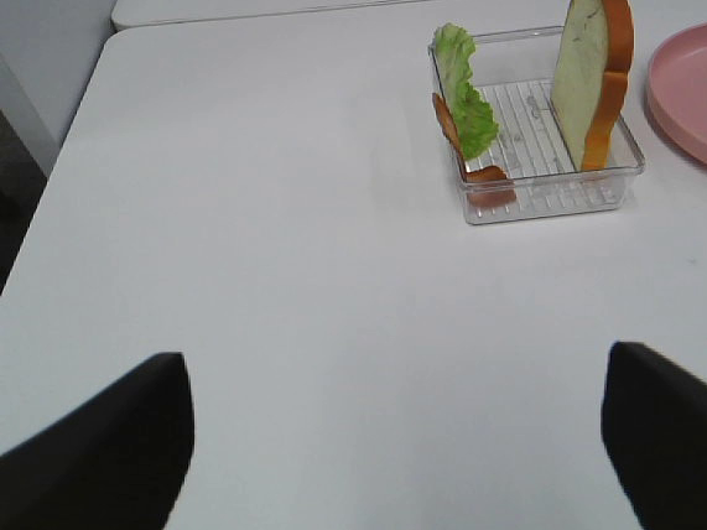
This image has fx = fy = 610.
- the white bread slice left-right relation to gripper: right
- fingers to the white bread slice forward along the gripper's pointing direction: 35.0 centimetres
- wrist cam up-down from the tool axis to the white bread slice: 3.5 centimetres up
